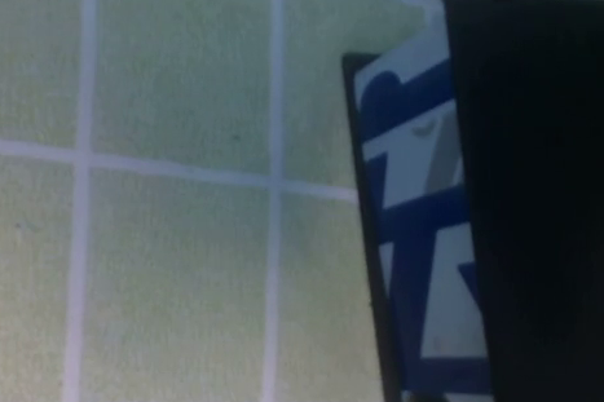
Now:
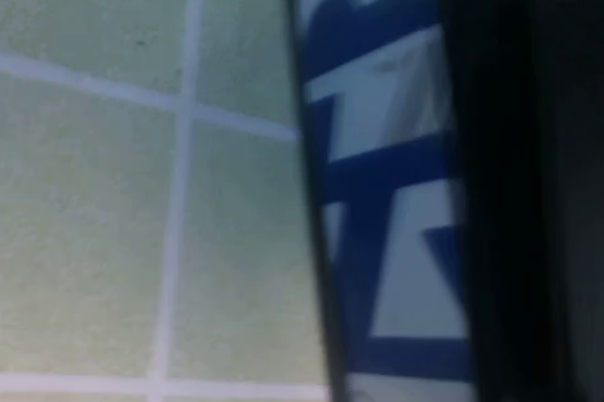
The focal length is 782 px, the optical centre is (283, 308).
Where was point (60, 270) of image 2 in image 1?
[185, 321]
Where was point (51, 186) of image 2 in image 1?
[174, 256]
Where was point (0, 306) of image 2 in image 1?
[142, 352]
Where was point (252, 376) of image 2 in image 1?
[345, 400]
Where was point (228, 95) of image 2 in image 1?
[307, 169]
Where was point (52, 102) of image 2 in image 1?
[171, 191]
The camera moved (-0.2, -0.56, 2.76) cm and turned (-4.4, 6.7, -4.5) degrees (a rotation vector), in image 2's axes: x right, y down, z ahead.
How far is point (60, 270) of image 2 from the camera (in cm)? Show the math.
Match in image 1: (185, 321)
Lens distortion: small
Corrected for the turn = (185, 321) rotated by (4.4, -6.7, 4.5) degrees = (92, 249)
Disparity in x = 92 - 60 = 32 px
Pixels from centre = 92 - 283 = -191 px
Depth = (focal length · move right - pixels from centre · move ahead) / disparity = (782 · (-0.2) - (-191) · 2.76) / 32 = (-156.4 - (-527.16)) / 32 = 370.76 / 32 = 11.6 cm
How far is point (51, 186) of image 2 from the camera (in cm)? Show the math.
Match in image 1: (174, 256)
Lens distortion: small
Corrected for the turn = (174, 256) rotated by (4.4, -6.7, 4.5) degrees = (84, 181)
Disparity in x = 84 - 51 = 33 px
Pixels from centre = 84 - 283 = -199 px
Depth = (focal length · move right - pixels from centre · move ahead) / disparity = (782 · (-0.2) - (-199) · 2.76) / 33 = (-156.4 - (-549.24)) / 33 = 392.84 / 33 = 11.9 cm
